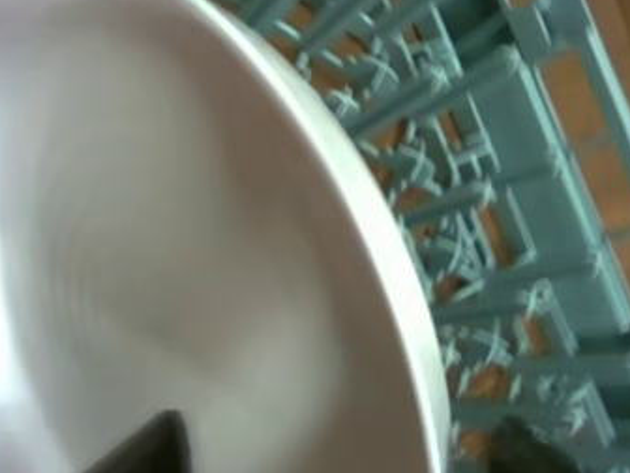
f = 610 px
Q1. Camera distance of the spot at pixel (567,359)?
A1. About 34.8cm from the camera.

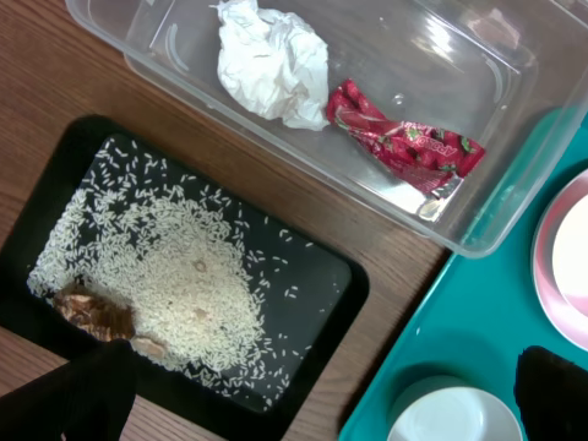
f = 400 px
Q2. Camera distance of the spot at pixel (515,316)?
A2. About 35.8cm from the camera.

